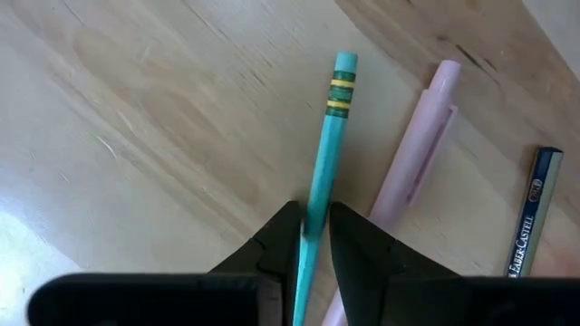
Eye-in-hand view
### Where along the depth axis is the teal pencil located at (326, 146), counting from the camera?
I'd say 9.9 cm.

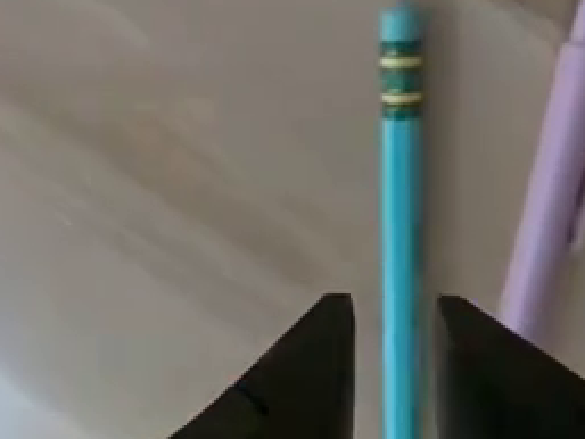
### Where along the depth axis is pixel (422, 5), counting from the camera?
I'd say 13.7 cm.

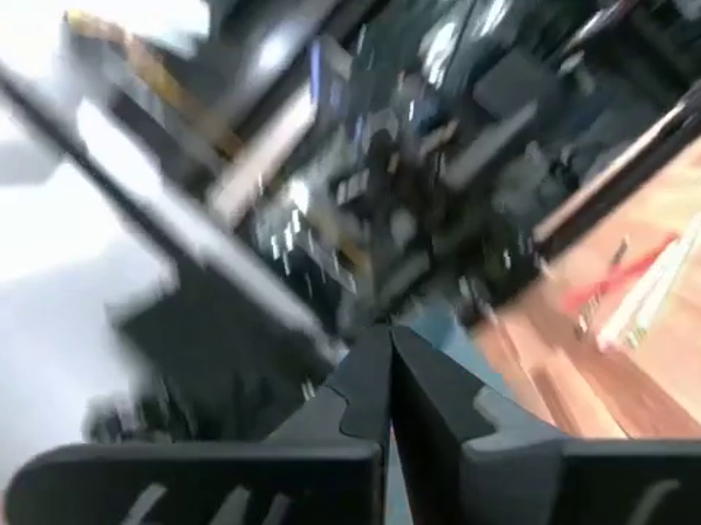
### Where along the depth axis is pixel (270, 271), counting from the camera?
I'd say 400.6 cm.

